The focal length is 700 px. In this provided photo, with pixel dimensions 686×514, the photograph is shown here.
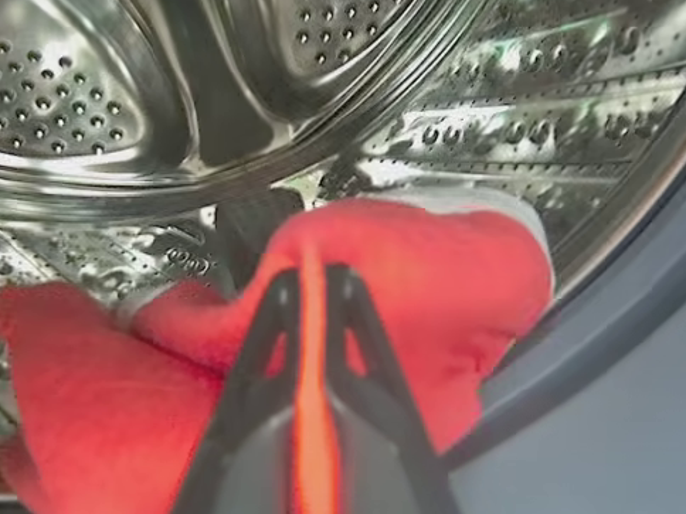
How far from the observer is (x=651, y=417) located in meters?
0.21

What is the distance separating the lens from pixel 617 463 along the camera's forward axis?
8.46 inches

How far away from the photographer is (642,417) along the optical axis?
0.709ft

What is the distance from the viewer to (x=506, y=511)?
225 millimetres
